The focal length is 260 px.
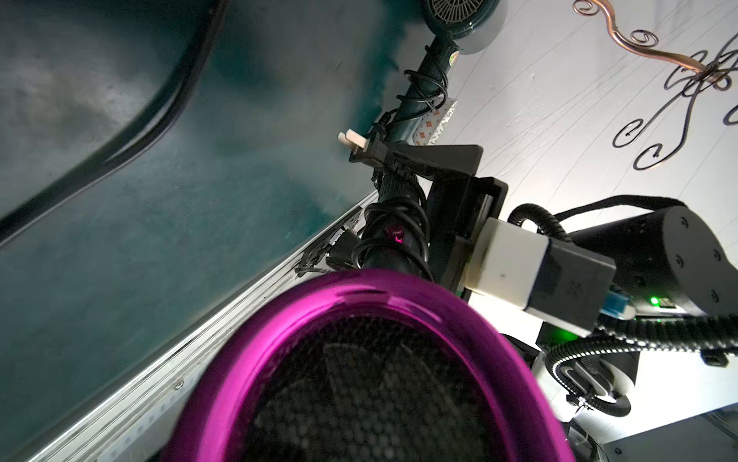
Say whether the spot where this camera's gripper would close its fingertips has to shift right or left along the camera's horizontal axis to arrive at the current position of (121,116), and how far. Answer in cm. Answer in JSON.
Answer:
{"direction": "left", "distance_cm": 9.6}

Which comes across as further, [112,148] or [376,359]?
[112,148]

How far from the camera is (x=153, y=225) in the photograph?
0.143 metres

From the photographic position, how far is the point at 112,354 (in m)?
0.175

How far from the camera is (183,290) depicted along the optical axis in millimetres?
201

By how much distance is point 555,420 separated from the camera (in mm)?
54

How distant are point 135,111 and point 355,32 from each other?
0.155m

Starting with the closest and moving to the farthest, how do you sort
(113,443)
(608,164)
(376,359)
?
(376,359) → (113,443) → (608,164)

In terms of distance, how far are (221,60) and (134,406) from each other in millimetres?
298

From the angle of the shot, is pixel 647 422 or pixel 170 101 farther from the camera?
pixel 647 422

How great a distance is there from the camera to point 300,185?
26.5cm

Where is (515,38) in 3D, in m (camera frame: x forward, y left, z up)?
(0.518, -0.303, 0.346)

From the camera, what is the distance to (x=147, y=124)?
11.1cm

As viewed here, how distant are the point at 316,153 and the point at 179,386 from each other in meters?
0.292

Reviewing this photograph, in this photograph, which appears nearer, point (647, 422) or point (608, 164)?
point (608, 164)

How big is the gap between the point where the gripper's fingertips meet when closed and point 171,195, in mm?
133

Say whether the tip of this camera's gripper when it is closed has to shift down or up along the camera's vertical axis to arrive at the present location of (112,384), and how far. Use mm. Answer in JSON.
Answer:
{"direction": "down", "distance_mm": 63}

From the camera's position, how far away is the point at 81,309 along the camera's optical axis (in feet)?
0.447

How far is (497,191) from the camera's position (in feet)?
0.587

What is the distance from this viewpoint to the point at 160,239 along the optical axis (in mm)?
153

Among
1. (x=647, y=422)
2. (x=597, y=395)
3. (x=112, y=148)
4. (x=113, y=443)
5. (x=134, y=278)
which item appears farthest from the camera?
(x=647, y=422)

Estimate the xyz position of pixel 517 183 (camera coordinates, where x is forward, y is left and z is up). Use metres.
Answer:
(0.612, -0.363, 0.087)

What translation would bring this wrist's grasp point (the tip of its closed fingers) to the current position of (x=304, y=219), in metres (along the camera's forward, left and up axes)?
(0.232, 0.077, 0.055)

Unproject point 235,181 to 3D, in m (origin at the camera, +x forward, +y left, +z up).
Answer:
(0.179, 0.089, 0.027)

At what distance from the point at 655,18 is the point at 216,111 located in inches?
27.31

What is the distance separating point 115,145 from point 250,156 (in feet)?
0.253

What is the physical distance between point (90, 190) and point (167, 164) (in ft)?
0.100
